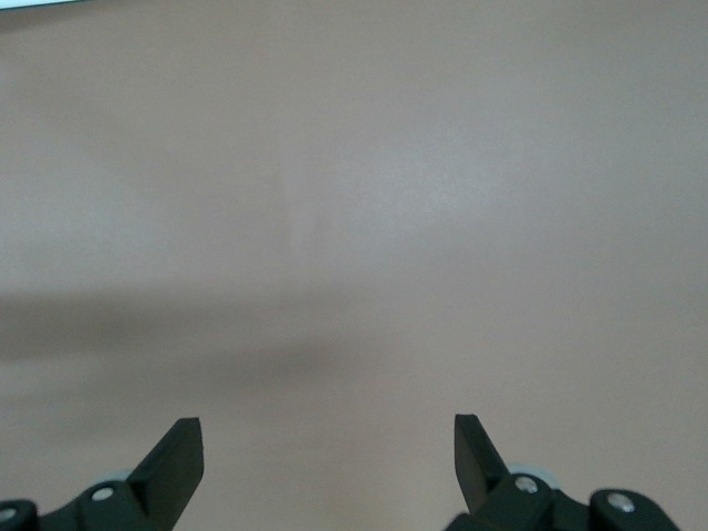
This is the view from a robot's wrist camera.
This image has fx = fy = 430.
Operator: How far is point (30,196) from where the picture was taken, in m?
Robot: Somewhere near 0.622 m.
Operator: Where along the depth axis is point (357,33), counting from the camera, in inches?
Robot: It's roughly 23.5 in from the lens.
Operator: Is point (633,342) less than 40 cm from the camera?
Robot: no
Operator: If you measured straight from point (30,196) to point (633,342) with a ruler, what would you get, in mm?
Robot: About 908 mm.
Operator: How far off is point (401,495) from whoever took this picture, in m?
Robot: The depth is 0.641 m.
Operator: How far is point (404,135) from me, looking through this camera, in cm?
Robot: Its depth is about 60.7 cm.
